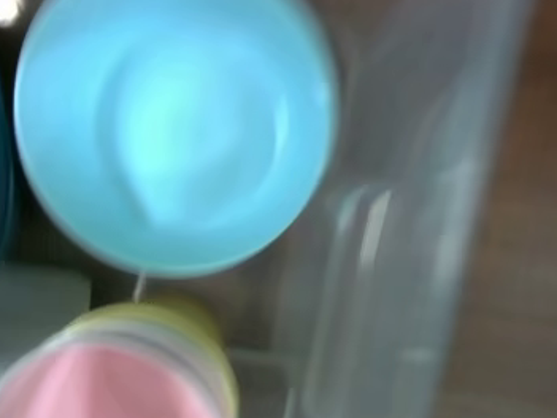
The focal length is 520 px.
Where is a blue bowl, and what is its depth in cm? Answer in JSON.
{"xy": [175, 78], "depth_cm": 23.4}
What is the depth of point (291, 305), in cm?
27.8
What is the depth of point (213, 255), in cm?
21.2
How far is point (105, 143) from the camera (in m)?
0.234
